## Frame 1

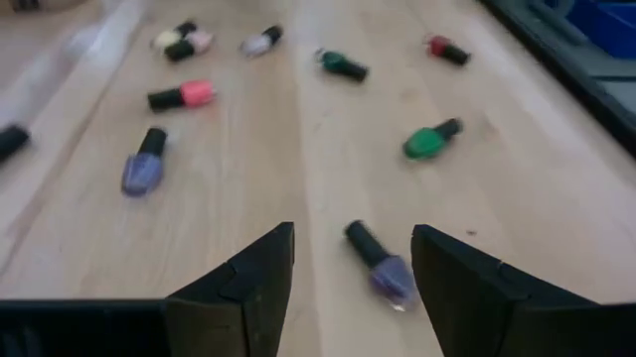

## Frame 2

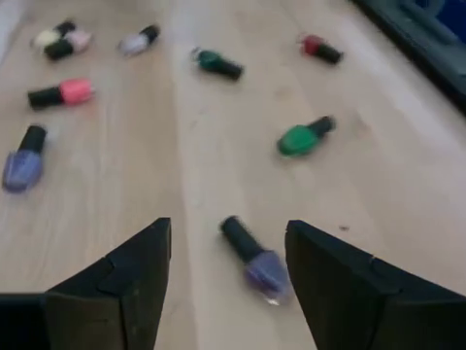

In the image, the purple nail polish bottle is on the left.
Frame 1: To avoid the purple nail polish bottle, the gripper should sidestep right.
